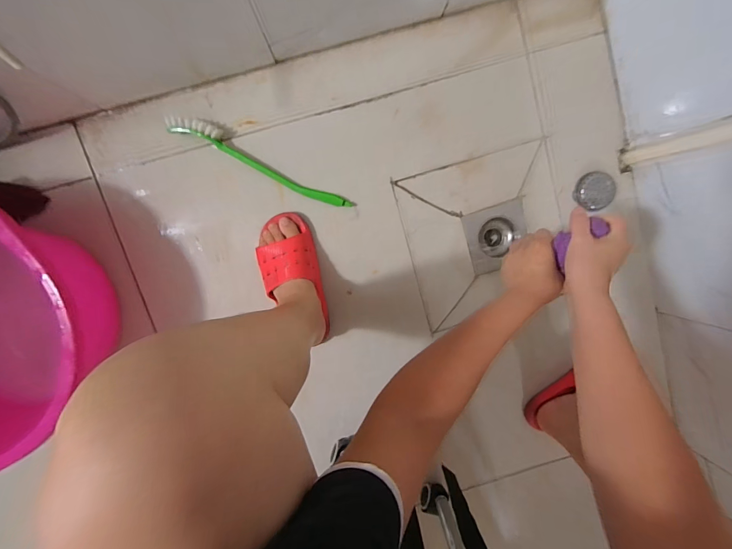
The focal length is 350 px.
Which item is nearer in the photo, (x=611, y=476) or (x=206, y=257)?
(x=611, y=476)

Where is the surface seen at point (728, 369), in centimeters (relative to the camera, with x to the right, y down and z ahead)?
(62.9, 16.4, 58.3)

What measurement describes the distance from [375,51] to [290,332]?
53.3cm

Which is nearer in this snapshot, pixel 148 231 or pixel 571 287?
pixel 571 287

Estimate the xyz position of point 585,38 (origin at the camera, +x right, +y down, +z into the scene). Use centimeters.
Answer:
(40.4, -43.4, 64.0)

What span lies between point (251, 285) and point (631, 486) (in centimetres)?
61.0

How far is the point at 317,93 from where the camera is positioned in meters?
0.636

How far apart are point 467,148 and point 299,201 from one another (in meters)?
0.332

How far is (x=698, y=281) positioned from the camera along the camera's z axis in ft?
1.994

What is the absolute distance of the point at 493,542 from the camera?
2.525 feet

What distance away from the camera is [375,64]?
638mm

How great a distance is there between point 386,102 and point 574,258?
42.8cm

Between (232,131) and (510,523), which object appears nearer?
(232,131)

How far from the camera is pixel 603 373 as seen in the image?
0.355m

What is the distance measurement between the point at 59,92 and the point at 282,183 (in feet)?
1.139

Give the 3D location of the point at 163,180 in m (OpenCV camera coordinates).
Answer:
(-0.362, -0.168, 0.639)

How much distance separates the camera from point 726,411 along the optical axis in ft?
2.027

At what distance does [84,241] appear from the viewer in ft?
2.079

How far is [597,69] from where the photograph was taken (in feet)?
2.135

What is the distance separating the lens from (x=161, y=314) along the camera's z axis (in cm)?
66.8

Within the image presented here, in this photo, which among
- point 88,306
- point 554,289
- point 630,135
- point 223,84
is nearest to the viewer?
point 554,289

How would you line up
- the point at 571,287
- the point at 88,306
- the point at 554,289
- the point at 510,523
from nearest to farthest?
the point at 571,287 → the point at 554,289 → the point at 88,306 → the point at 510,523

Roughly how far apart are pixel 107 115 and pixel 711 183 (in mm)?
1025
